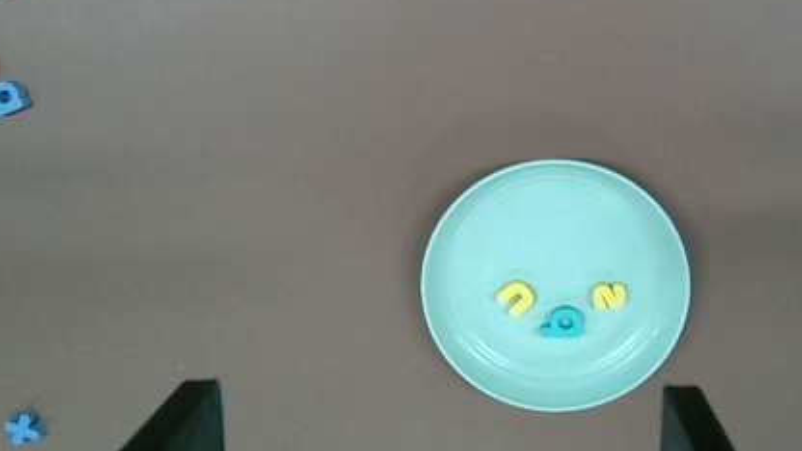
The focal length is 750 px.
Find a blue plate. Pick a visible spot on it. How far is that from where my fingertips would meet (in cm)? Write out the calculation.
Where the fingertips would meet: pixel (449, 401), depth ≈ 16.4 cm
Blue plate: pixel (546, 234), depth ≈ 56.6 cm
Ahead = object depth − fingertip depth = 56.6 − 16.4 = 40.2 cm
Right of the fingertips ≈ 4.7 cm
Down from the fingertips ≈ 1.9 cm
Distance = √(ahead² + right² + down²) = √(40.2² + 4.7² + 1.9²) = 40.5 cm
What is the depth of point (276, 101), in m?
0.561
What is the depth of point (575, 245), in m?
0.566
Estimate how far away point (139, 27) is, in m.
0.555
